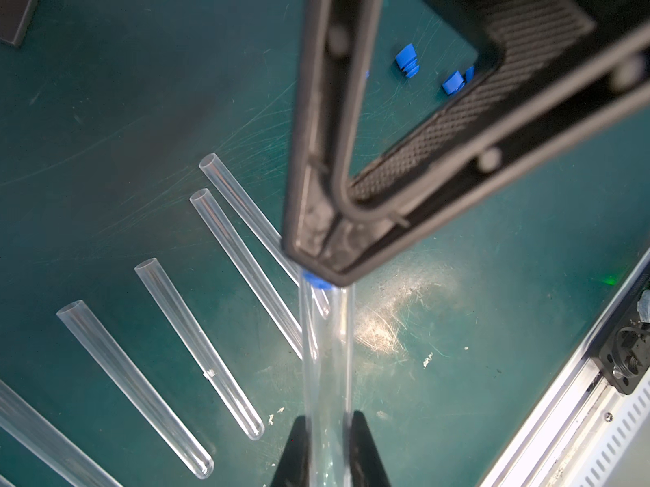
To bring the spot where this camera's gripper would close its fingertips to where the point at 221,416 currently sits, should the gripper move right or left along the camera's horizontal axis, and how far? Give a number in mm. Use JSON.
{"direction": "left", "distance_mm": 82}

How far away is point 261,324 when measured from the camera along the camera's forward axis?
0.216m

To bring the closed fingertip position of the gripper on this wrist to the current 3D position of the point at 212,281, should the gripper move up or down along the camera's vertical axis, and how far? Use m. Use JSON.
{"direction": "up", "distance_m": 0.026}

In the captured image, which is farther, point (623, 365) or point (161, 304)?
point (623, 365)

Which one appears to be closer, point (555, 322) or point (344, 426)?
point (344, 426)

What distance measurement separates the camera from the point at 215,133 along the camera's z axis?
21.1 centimetres

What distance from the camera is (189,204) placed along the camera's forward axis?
20.6cm

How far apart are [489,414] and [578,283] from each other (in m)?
0.165

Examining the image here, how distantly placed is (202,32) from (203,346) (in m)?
0.222

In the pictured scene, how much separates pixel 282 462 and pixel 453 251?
0.234 m

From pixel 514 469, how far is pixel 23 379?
1.394 ft

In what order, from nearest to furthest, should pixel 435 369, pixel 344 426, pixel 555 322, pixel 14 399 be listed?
pixel 344 426 < pixel 14 399 < pixel 435 369 < pixel 555 322

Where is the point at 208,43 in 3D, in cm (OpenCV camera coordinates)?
(-8.8, -14.1, 21.2)

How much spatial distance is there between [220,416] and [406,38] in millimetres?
337

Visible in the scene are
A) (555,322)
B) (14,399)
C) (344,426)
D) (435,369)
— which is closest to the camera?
(344,426)

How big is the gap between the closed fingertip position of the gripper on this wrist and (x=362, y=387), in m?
0.158

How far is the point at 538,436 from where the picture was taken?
0.275 meters

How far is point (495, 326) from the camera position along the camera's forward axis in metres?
0.266

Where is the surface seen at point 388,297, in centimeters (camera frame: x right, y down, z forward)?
(5.7, 4.6, 24.1)

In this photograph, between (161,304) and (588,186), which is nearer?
(161,304)

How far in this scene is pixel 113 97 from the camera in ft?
0.647

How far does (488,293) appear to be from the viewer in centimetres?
26.5

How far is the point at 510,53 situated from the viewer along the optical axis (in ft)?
0.185

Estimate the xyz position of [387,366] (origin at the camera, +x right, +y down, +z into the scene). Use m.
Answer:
(0.056, 0.103, 0.240)

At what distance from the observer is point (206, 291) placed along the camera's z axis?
0.207 metres

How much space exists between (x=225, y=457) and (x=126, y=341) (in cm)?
11.2

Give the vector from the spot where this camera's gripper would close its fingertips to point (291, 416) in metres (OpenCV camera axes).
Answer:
(-0.029, 0.079, 0.126)
